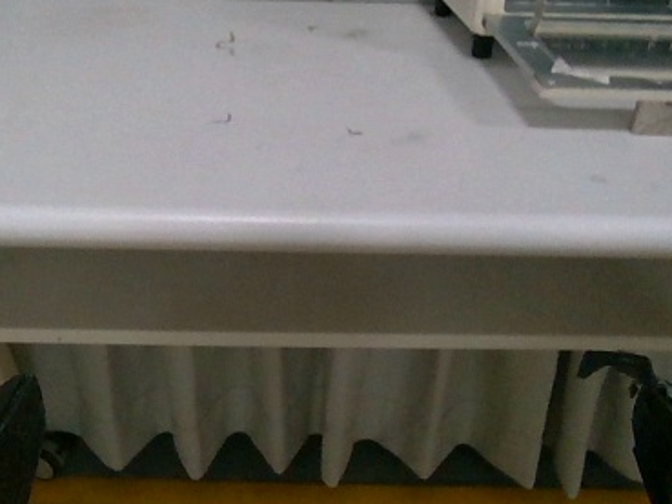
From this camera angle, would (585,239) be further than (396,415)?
No

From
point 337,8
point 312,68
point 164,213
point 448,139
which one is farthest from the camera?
point 337,8

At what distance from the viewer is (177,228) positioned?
40.3 centimetres

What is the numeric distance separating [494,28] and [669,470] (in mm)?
517

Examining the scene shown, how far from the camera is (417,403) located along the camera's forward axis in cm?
98.1

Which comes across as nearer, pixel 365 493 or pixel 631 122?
pixel 631 122

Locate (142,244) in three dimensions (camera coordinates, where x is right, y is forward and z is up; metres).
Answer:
(-0.109, 0.402, 0.004)

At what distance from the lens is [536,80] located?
19.43 inches

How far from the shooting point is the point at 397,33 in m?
0.733

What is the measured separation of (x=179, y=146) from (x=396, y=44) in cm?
29.7

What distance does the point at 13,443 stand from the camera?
3.42 inches

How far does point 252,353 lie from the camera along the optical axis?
3.064 feet

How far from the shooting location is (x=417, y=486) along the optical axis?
3.386 ft

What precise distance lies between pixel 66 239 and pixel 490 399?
2.349ft

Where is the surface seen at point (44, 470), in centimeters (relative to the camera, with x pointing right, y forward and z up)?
(-39.6, 96.0, -29.8)

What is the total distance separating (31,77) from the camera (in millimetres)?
569

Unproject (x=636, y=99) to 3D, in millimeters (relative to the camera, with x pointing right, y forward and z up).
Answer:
(193, 488, 99)

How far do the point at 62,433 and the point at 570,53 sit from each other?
809 mm

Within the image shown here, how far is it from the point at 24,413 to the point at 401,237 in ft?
1.099

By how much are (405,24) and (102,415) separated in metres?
0.614

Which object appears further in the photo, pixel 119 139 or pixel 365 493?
pixel 365 493

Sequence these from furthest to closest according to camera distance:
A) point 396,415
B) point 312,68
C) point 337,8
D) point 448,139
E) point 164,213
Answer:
1. point 396,415
2. point 337,8
3. point 312,68
4. point 448,139
5. point 164,213

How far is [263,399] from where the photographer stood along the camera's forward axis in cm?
94.5
